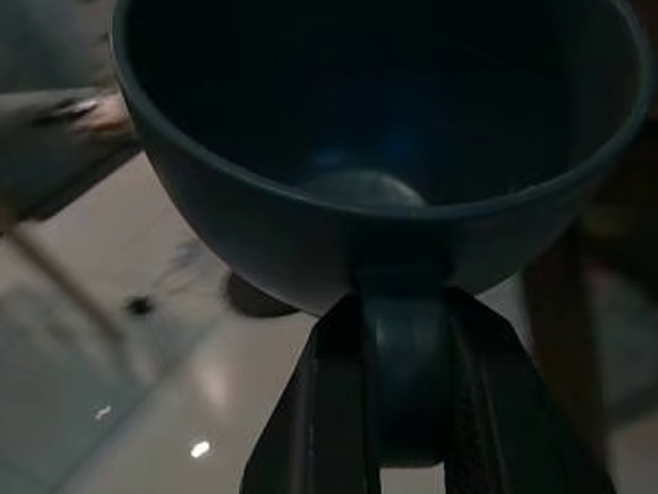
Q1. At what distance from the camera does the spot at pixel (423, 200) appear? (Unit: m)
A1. 0.172 metres.

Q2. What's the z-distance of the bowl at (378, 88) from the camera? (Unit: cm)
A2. 16.9 centimetres.

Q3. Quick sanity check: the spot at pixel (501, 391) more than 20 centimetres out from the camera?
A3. No.

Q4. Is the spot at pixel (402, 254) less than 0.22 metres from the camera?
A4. Yes.

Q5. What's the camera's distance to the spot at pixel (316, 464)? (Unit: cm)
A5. 7.1 centimetres.

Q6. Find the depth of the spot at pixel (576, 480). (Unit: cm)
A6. 7.3 centimetres.

